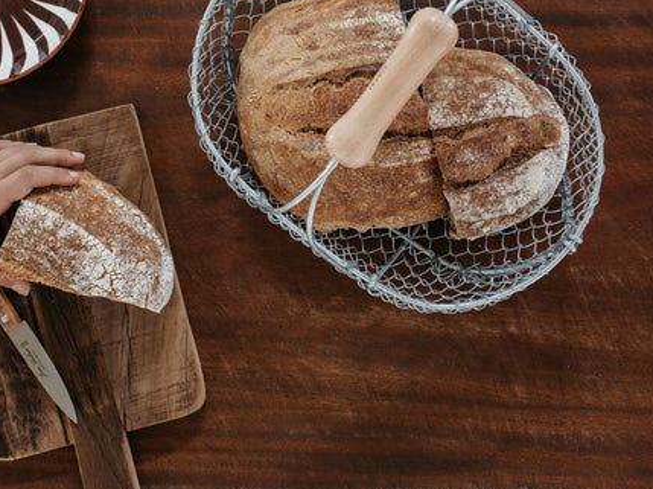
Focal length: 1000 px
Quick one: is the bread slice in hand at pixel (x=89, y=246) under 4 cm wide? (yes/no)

no

